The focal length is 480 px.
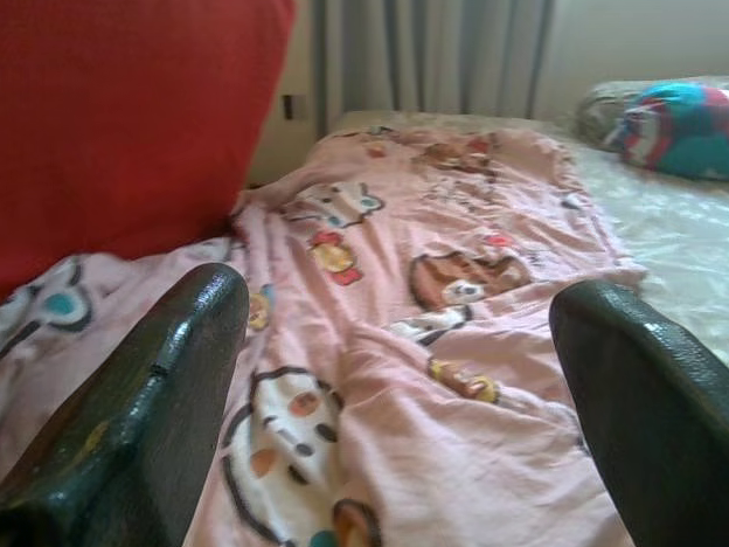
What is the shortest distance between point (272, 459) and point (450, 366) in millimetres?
190

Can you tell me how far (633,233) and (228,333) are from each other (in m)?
0.93

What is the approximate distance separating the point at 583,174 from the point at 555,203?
243mm

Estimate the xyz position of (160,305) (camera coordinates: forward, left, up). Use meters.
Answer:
(0.081, 0.036, -0.006)

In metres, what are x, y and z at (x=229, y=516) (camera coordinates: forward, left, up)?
(0.365, 0.107, -0.192)

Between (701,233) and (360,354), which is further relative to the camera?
(701,233)

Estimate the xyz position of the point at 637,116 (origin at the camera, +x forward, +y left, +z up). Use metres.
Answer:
(1.096, -0.643, 0.371)

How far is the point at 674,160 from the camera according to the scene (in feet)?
3.50

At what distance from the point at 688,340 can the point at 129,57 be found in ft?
1.60

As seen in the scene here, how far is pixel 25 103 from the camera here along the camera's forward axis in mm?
350

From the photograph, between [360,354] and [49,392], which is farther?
[360,354]

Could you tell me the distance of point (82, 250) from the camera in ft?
1.65

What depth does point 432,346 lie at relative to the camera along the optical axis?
50.3 centimetres

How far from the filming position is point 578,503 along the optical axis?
35.8 centimetres

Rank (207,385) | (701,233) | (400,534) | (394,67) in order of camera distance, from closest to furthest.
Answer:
(207,385), (400,534), (701,233), (394,67)

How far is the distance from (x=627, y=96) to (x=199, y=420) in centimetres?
140.1

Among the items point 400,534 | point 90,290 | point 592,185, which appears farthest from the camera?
point 592,185

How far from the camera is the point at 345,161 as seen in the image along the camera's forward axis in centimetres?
102.3

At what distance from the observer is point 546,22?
1.33 meters

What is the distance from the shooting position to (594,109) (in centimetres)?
125.2

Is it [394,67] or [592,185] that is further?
[394,67]

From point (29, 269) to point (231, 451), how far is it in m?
0.26

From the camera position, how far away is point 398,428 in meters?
0.38
